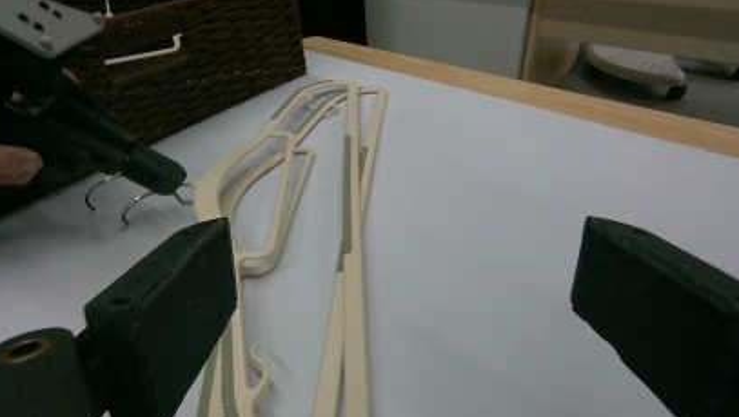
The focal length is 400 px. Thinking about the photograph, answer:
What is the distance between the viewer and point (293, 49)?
48.9cm

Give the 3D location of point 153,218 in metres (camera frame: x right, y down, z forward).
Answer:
(-0.177, 0.008, 0.322)

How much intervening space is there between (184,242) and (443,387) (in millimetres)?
164

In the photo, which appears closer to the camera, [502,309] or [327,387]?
[327,387]

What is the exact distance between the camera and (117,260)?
28.9 centimetres

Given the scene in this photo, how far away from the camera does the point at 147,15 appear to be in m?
0.357

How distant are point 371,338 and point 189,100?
13.14 inches

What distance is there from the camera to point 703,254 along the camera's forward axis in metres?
0.247

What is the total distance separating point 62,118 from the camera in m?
0.270

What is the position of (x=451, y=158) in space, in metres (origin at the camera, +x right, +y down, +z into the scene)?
(0.072, -0.044, 0.349)

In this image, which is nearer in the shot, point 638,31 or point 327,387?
point 327,387

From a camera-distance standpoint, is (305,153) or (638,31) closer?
(305,153)

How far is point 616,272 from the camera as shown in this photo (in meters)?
0.083

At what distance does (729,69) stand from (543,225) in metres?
1.966

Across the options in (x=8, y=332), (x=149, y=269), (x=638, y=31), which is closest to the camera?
(x=149, y=269)

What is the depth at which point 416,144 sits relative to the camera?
1.216 ft

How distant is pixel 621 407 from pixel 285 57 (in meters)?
0.468

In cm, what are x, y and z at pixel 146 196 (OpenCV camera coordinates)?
(-19.7, -1.0, 34.6)

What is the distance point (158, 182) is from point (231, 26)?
214 millimetres

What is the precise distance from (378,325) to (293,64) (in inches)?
15.00

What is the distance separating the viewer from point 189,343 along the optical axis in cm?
7.4

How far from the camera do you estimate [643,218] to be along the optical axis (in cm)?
27.4

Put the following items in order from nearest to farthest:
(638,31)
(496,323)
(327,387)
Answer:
(327,387) < (496,323) < (638,31)
